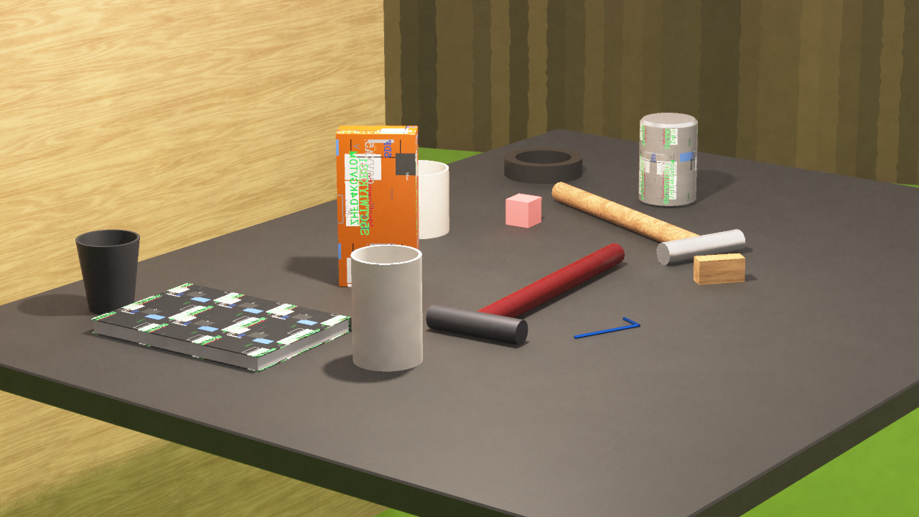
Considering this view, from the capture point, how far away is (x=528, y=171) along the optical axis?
2.967 m

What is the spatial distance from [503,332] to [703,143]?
11.824 ft

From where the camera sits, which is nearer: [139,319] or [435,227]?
[139,319]

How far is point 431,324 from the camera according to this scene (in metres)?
2.364

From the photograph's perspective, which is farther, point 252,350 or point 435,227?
point 435,227

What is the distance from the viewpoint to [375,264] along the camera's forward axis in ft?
7.264

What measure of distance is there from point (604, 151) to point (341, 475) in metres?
1.226

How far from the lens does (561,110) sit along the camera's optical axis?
5956 millimetres

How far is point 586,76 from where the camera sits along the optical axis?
19.376ft

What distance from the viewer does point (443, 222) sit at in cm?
272.3

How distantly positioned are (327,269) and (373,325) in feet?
1.205

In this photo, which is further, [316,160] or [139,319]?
[316,160]

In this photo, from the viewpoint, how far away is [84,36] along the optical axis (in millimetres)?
2959

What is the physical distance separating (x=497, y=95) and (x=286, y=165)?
2718 mm

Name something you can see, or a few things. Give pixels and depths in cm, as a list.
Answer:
- hammer (521, 301): 240.2 cm
- cube (523, 210): 275.5 cm

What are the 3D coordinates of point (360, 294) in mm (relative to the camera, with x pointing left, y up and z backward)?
(100, -36, -2233)

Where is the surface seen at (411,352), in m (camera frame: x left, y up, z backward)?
(0.048, -0.096, -2.250)

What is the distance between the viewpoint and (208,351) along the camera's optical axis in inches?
89.74
